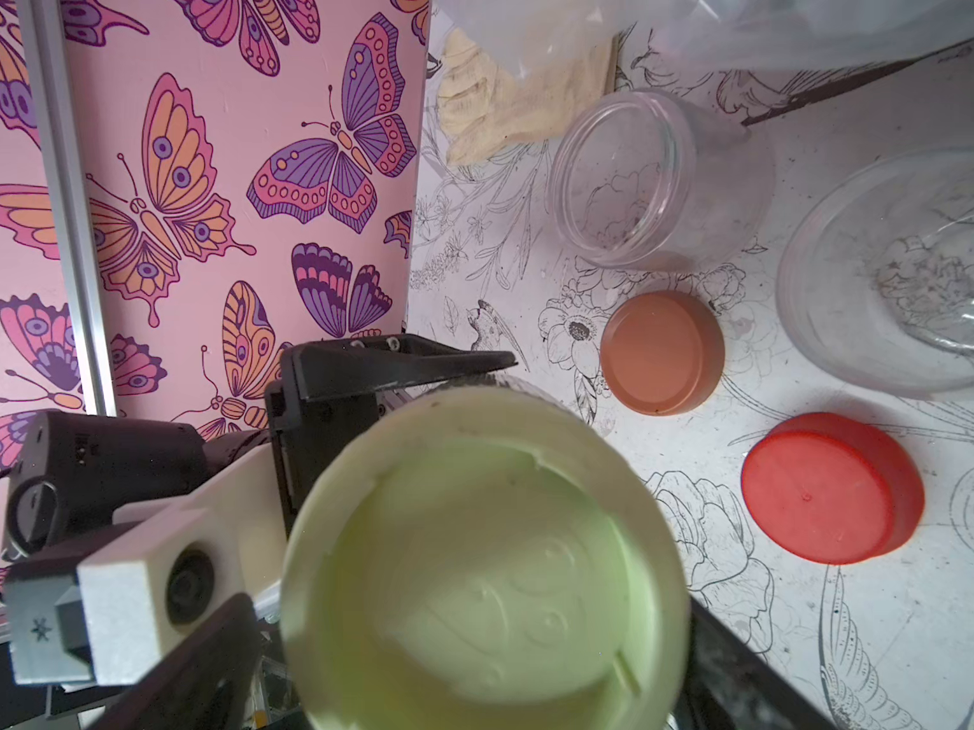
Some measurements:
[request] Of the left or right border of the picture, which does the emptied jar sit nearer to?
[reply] right
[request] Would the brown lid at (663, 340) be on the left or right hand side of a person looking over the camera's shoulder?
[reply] right
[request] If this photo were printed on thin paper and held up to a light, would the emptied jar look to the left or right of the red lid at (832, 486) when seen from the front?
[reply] left
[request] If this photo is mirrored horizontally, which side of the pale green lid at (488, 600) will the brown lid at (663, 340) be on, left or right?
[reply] left
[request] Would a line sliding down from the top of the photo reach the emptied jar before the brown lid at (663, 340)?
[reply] yes
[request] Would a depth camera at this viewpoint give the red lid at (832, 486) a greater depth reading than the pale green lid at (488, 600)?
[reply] yes
